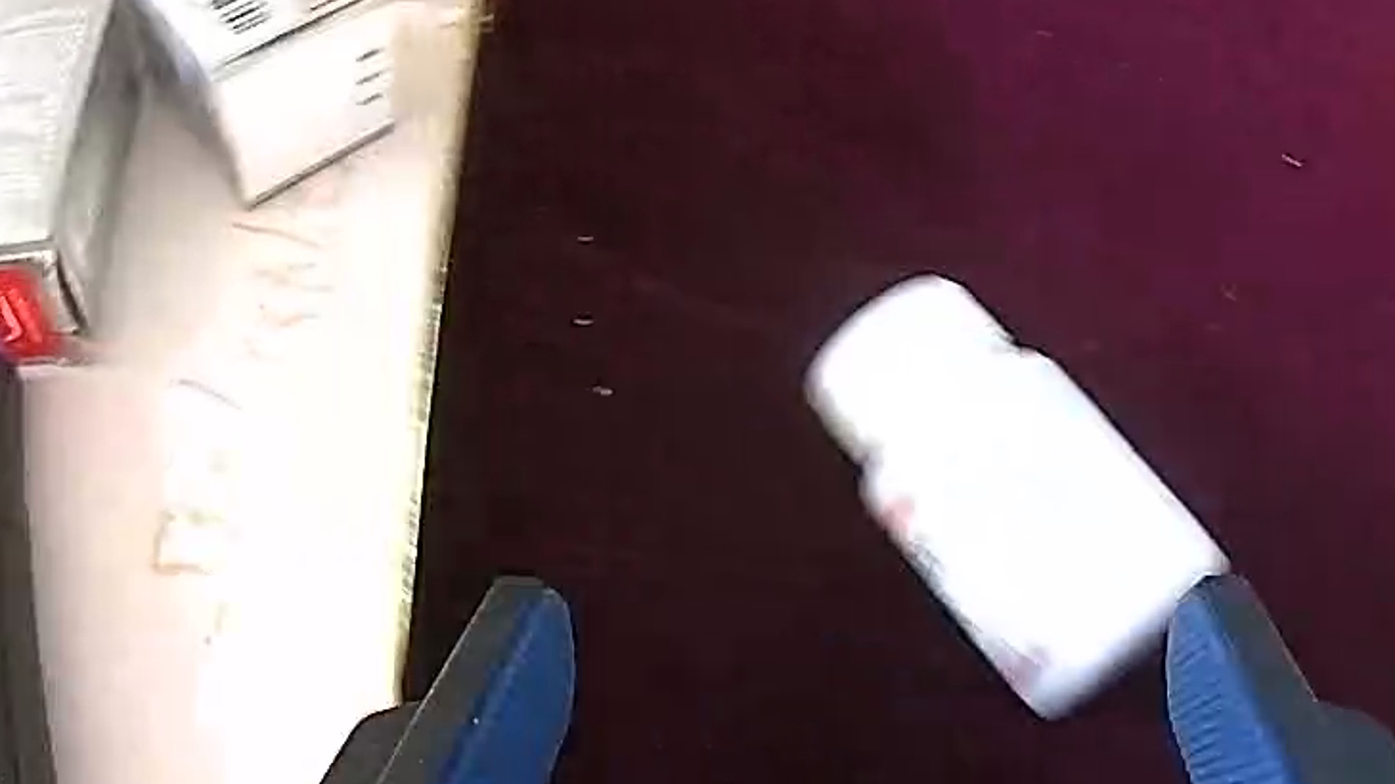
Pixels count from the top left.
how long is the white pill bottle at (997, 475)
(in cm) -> 6.4 centimetres
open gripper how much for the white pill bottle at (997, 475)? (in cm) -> 3.4 centimetres
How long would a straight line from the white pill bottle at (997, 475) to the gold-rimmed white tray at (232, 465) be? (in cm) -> 11.5 centimetres
